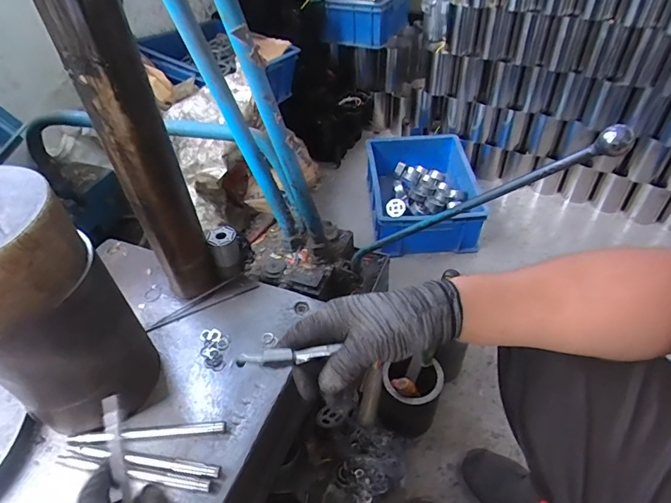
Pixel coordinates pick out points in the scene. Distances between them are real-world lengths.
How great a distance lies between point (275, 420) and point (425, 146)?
1.059 m

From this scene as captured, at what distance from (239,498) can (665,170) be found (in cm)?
128.6

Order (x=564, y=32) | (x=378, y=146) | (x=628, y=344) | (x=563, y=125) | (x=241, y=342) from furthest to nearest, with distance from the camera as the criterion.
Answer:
(x=378, y=146), (x=563, y=125), (x=564, y=32), (x=241, y=342), (x=628, y=344)

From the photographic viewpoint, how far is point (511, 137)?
1.398 m

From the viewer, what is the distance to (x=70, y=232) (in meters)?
0.380

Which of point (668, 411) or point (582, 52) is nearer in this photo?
point (668, 411)

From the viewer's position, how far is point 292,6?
53.86 inches

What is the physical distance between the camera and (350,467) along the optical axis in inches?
31.70

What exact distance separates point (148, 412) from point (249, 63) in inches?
16.39

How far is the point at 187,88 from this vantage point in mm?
815

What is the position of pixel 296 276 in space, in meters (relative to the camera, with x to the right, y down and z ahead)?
(-0.065, 0.041, 0.731)

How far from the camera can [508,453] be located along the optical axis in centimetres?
84.6

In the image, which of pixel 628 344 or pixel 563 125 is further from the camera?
pixel 563 125

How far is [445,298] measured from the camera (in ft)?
1.311

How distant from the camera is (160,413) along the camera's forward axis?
479mm

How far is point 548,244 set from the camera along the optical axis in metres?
1.273

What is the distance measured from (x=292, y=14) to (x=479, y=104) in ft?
2.114

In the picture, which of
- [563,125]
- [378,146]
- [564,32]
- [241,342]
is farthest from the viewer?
[378,146]

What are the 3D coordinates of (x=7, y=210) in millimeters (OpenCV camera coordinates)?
(-253, -32, 340)

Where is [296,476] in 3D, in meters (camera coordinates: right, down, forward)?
(-0.066, 0.378, 0.741)

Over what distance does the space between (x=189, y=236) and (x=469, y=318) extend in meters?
0.341

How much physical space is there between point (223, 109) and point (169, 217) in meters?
0.181

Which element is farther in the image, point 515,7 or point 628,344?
point 515,7
